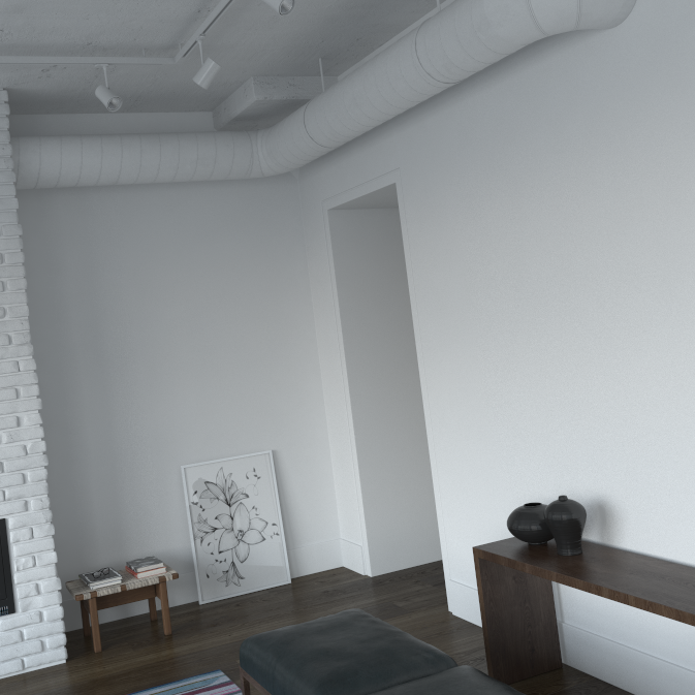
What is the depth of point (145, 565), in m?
5.506
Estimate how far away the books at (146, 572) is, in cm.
551.1
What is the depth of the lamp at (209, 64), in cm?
446.3
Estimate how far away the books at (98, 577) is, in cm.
539.0
